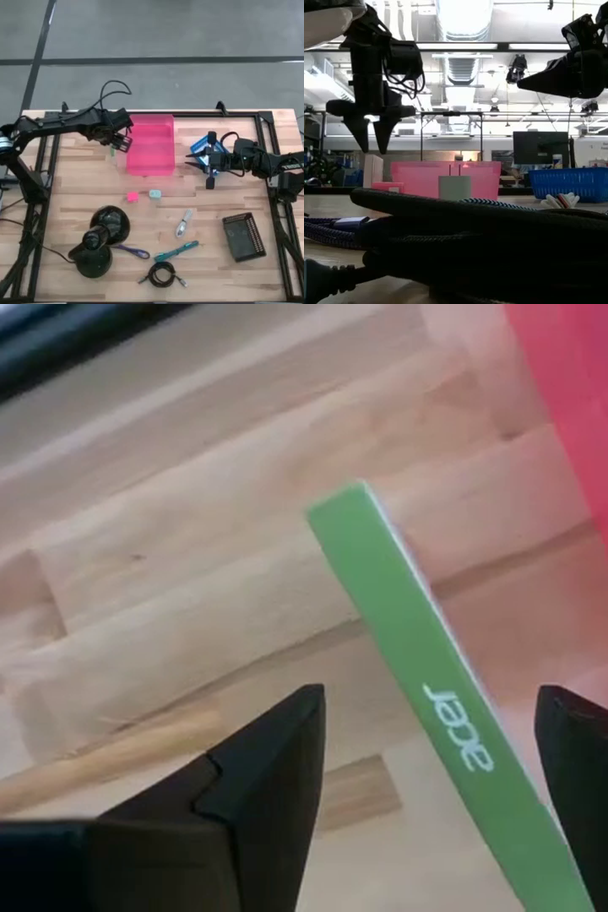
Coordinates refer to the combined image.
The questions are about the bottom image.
Q1. Give the along-axis distance from the fingertip plane to the thin green stick at 412,658. Measure in centimetres.
A1. Measured along the approach axis, the fingertips are short of the thin green stick at 412,658 by 1.4 centimeters.

Q2. Homework: in the wrist camera image, how far above or below the gripper axis is the thin green stick at 412,658? Measure in centimetres.
A2. Seen from the wrist camera, the thin green stick at 412,658 sits off the gripper axis vertically, at 0.5 centimeters up.

Q3. Could you tell me how far to the left or right the thin green stick at 412,658 is from the fingers? Measure in centimetres.
A3. The left/right gap between the gripper fingers and the thin green stick at 412,658 measures 0.3 centimeters left.

